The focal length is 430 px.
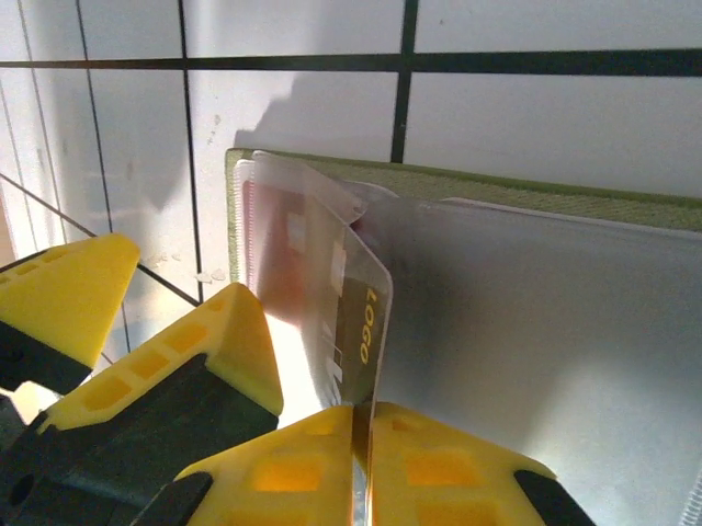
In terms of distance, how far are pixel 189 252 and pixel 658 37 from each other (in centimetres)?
17.4

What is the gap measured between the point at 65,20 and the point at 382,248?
23.4 cm

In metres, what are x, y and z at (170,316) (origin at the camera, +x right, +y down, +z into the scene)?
(-0.092, 0.025, 0.222)

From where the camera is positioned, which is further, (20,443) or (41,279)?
(41,279)

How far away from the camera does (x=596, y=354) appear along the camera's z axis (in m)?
0.08

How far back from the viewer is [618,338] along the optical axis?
0.08 m

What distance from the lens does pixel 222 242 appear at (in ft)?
0.56

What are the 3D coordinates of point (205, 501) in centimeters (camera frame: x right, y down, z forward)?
(-1.9, 3.1, 5.7)

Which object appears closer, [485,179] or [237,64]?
[485,179]

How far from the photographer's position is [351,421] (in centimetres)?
8.1

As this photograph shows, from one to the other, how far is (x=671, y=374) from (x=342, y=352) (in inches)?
2.76

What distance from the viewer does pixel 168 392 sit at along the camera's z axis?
99 millimetres

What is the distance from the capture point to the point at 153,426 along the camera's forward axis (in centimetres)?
9.7

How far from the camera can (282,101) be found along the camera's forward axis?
128mm

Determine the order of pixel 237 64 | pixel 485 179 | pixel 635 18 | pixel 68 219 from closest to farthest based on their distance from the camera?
pixel 635 18
pixel 485 179
pixel 237 64
pixel 68 219

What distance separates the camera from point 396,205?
0.330 feet

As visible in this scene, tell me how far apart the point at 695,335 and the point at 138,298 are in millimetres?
252

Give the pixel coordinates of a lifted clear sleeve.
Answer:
[317,251]
